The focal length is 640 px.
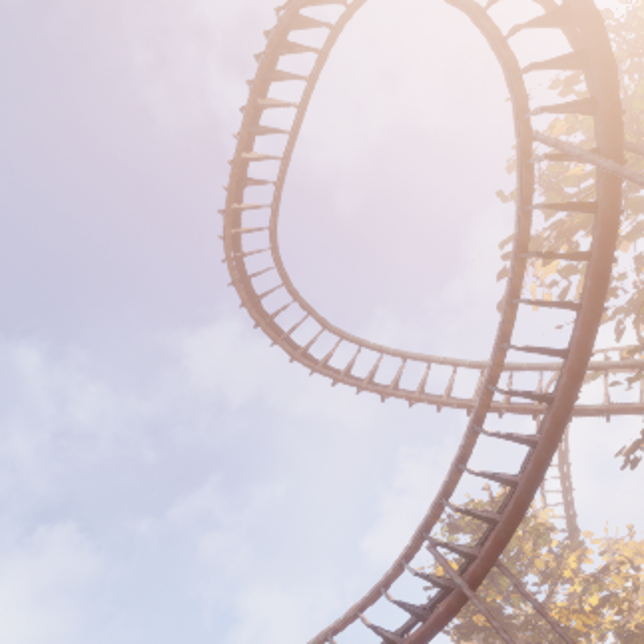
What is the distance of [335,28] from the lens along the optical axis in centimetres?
1992

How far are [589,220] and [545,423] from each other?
11048 mm

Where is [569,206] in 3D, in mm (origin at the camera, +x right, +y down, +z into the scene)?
(4145, -1856, 12844)

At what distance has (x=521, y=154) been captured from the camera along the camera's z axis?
12990mm

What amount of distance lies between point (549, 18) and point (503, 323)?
17.4 feet

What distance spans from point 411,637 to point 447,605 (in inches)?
42.5

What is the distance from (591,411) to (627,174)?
32.1 ft

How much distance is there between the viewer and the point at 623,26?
22080 mm

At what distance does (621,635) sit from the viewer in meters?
30.6

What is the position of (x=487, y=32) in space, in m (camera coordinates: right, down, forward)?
(2.75, -5.03, 13.38)

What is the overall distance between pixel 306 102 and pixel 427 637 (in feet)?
52.8

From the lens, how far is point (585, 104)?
1295 cm

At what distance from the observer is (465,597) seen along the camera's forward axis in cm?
1337

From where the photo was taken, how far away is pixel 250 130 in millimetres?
21753

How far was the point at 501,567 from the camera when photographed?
47.1 feet

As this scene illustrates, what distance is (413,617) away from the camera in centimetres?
1491

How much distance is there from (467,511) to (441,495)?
57cm

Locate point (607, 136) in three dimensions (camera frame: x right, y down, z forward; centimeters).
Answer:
(466, -299, 1286)
